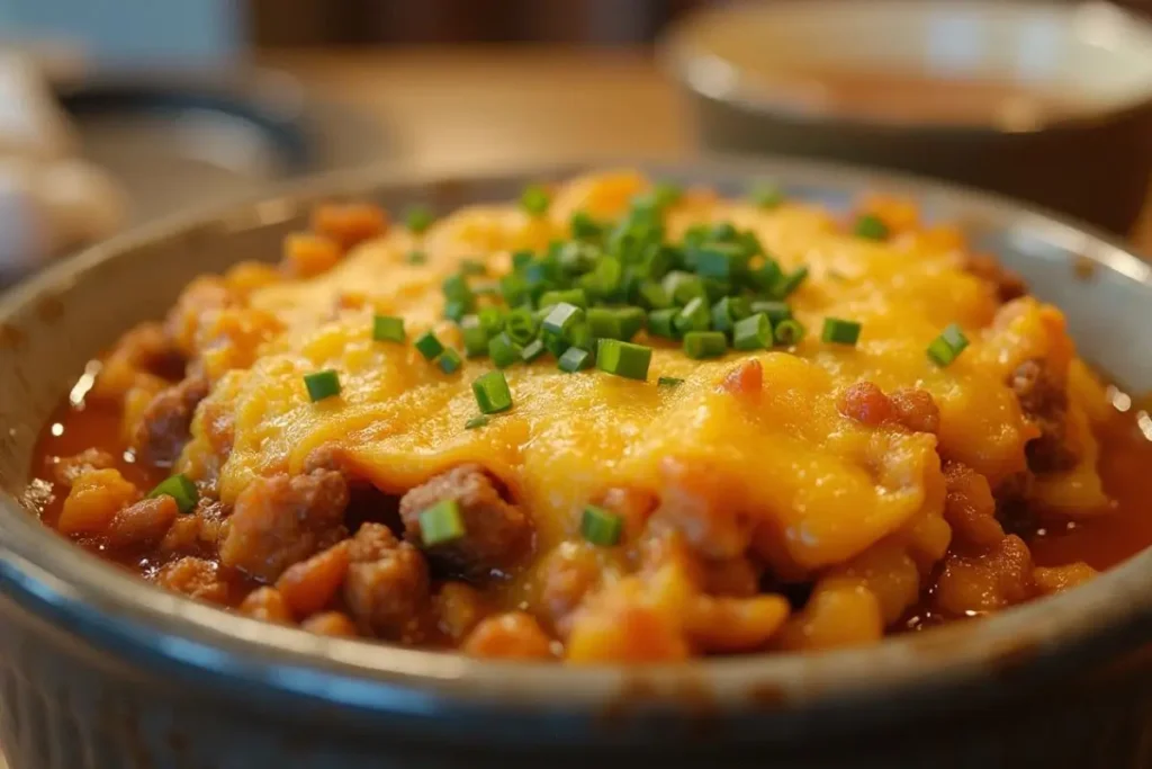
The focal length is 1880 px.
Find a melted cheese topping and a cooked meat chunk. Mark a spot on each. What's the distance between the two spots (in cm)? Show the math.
Melted cheese topping: pixel (646, 421), depth ≈ 25.6 cm
Cooked meat chunk: pixel (284, 522), depth ≈ 25.1 cm
Difference across the image ≈ 5.0 cm
Depth difference = 25.6 - 25.1 = 0.5 cm
Total distance = √(difference across the image² + depth difference²) = √(5.0² + 0.5²) = 5.0 cm
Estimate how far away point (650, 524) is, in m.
0.242
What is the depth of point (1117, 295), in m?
0.320
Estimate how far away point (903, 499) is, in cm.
24.8
